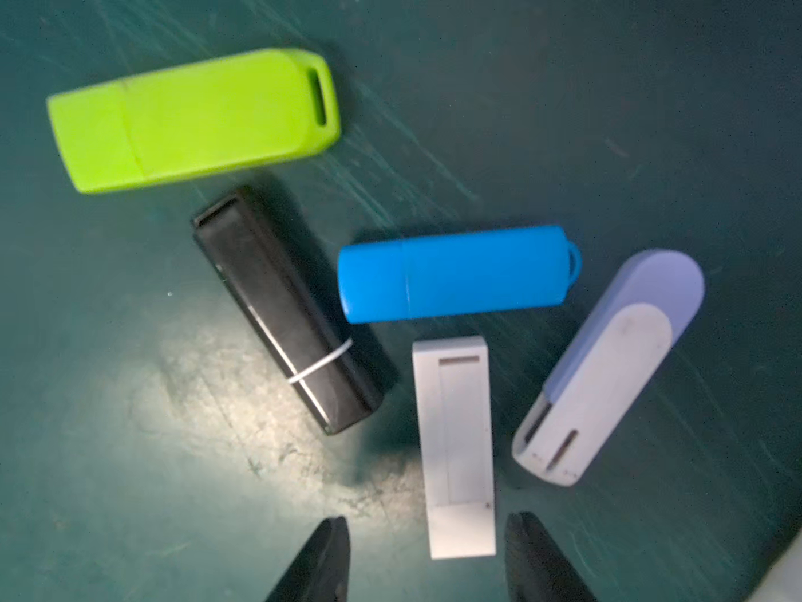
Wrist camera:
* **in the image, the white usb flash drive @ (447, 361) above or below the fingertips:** above
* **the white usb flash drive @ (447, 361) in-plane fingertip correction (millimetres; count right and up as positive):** 7, 41
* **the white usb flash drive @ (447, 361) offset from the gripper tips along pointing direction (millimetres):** 16
